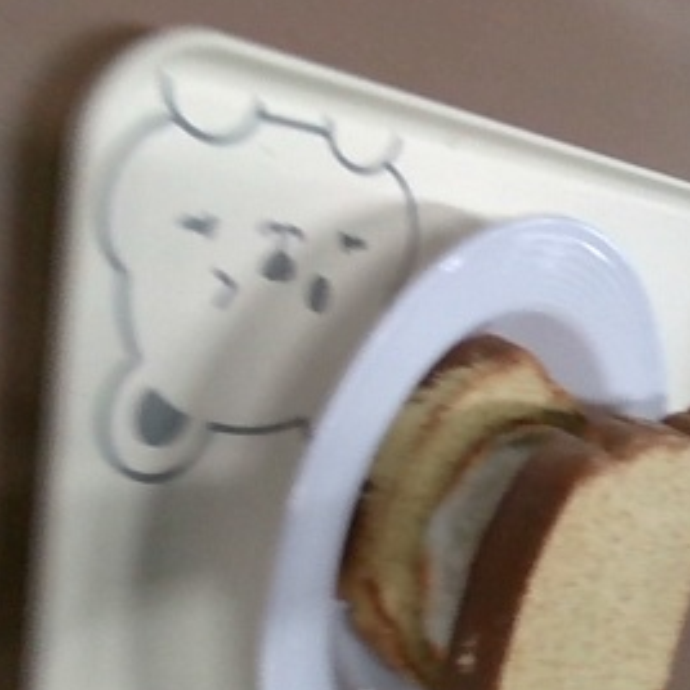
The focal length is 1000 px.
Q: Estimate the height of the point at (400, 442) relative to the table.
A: 2.6 centimeters
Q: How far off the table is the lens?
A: 20.8 centimeters
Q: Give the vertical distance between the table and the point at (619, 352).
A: 3.2 centimeters
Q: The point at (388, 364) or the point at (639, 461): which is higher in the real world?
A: the point at (639, 461)
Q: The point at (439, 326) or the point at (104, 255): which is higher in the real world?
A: the point at (439, 326)
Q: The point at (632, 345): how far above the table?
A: 3.3 centimeters
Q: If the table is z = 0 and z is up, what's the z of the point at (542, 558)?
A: 7.7 centimeters
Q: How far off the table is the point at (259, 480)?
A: 0.0 centimeters
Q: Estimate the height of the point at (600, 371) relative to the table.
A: 2.8 centimeters
